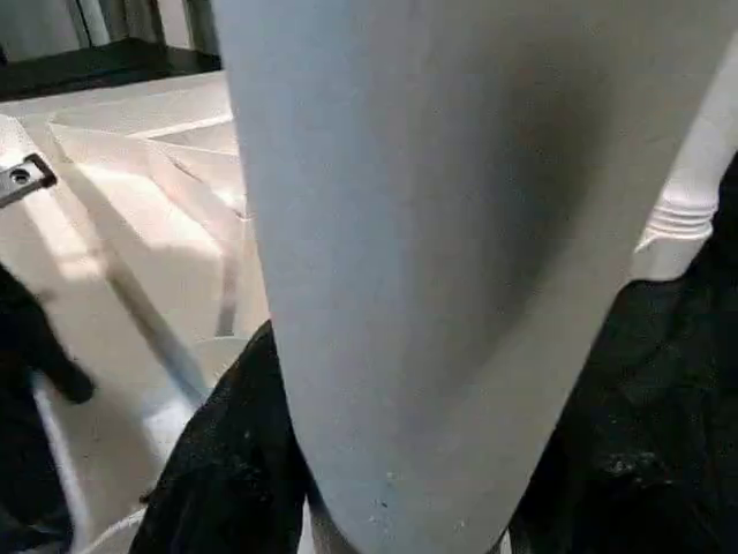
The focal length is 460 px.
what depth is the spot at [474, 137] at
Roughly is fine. around 4 cm
